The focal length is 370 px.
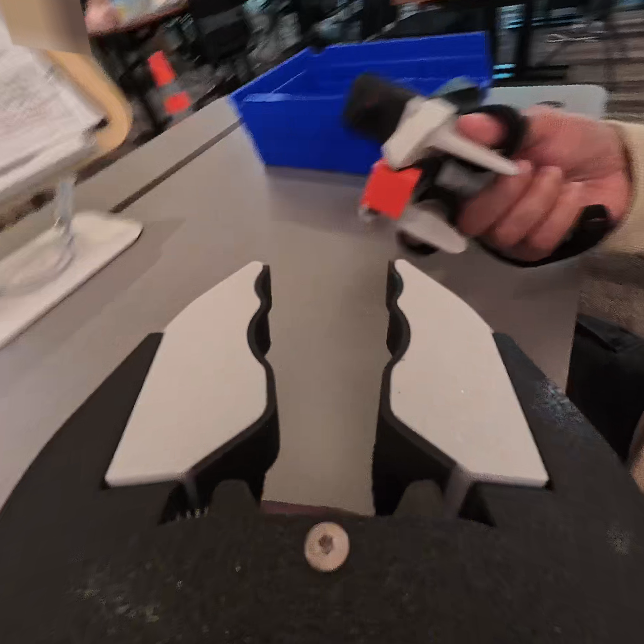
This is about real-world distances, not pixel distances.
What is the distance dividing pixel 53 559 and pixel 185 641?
0.025 meters

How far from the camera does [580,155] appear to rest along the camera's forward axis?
215 mm

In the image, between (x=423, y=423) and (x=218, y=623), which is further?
(x=423, y=423)

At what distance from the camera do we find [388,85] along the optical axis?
0.260m

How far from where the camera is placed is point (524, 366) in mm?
82

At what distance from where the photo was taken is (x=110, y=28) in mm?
2153

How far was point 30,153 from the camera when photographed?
0.346 meters

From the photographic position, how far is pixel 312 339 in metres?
0.307

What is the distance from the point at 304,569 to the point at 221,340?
0.177 feet

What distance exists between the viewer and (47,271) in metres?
0.443

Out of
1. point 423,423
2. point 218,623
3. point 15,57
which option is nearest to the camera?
point 218,623

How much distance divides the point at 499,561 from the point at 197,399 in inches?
2.26

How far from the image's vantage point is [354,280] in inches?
13.47

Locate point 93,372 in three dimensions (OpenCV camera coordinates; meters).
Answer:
(-0.200, 0.042, 0.334)

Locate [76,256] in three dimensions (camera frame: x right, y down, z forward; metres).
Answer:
(-0.309, -0.087, 0.466)

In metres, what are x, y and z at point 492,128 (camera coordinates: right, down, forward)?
(0.091, -0.104, 0.185)

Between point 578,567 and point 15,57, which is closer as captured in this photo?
point 578,567

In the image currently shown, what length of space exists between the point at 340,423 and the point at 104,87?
17.41 inches

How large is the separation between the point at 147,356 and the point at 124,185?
62.4 centimetres

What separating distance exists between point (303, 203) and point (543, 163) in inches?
11.29

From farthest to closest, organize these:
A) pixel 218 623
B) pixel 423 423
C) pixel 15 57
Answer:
pixel 15 57
pixel 423 423
pixel 218 623

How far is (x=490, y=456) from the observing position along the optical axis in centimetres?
6.6
